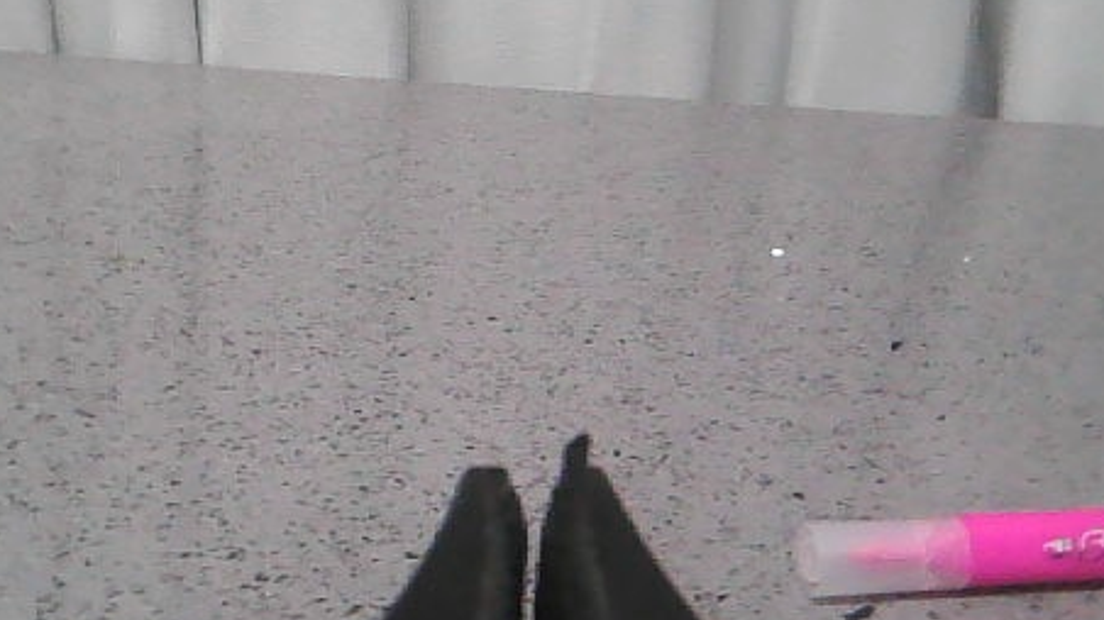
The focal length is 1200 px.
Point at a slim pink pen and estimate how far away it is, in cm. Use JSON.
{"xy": [992, 550], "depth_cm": 26.5}
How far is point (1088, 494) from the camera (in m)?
0.310
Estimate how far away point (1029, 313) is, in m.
0.411
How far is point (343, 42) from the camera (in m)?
0.622
